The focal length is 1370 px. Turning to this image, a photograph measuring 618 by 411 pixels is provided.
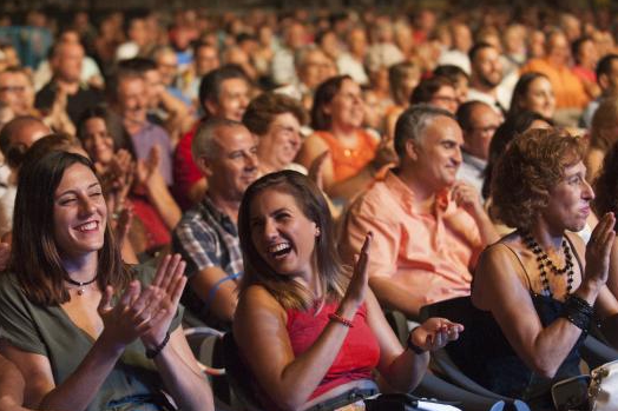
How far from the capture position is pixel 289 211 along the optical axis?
343 cm

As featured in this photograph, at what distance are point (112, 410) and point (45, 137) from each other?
1.31 m

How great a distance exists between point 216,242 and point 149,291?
1.64 metres

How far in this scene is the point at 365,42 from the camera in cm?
1242

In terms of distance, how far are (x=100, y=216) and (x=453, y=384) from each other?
1.12 m

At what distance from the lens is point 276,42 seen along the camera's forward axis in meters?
13.0

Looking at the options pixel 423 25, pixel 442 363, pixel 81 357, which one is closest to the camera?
pixel 81 357

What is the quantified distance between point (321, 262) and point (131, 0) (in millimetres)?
13371

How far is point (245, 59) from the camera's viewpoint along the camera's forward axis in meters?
10.1

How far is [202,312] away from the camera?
433 cm

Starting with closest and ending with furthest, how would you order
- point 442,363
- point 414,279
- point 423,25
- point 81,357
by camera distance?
point 81,357 < point 442,363 < point 414,279 < point 423,25

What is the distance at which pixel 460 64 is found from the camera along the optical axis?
33.3ft

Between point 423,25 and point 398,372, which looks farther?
point 423,25

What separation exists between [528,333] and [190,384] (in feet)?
3.22

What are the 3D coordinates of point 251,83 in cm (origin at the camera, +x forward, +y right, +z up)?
(898, -37, 80)

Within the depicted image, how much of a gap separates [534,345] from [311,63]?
574cm

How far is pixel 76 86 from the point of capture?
8.26 meters

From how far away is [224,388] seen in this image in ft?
12.2

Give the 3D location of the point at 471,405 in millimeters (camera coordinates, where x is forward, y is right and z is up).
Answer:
(3501, 413, -511)

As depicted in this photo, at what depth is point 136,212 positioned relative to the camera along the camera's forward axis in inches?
215

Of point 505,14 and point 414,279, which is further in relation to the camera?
point 505,14

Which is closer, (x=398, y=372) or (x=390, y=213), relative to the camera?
(x=398, y=372)

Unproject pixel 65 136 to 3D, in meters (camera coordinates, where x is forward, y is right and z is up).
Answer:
(4.39, -0.78, 0.22)
